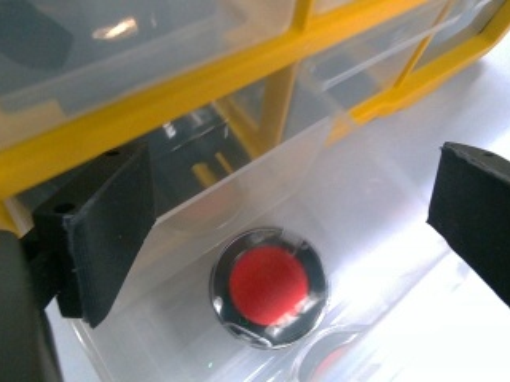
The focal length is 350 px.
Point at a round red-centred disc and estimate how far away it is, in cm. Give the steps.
Position in the image: (270, 280)
Endpoints: (232, 301), (302, 266)
Size in the image = √((302 - 232)² + (301 - 266)²) = 78 px
True size ≈ 4.0 cm
Depth = focal length × true size / size in the image = 350 × 4.0 / 78 = 17.9 cm
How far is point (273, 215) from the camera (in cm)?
23.0
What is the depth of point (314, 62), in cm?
15.6
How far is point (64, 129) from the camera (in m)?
0.104
